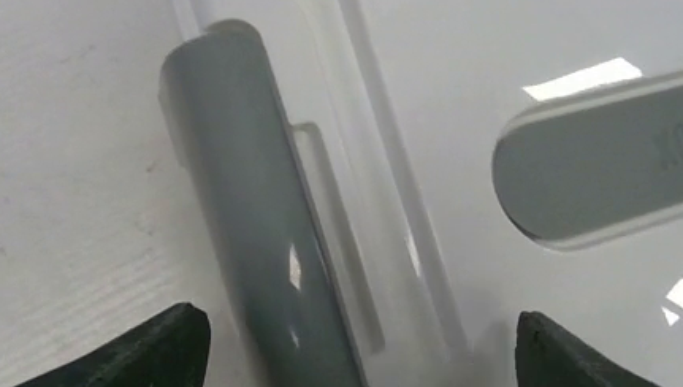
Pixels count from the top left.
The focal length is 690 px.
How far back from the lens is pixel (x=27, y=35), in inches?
12.0

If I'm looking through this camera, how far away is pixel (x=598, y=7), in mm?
183

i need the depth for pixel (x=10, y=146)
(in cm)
29.2

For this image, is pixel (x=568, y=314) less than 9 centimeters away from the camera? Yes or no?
no

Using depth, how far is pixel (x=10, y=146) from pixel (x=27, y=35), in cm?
4.9

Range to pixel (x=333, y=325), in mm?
148

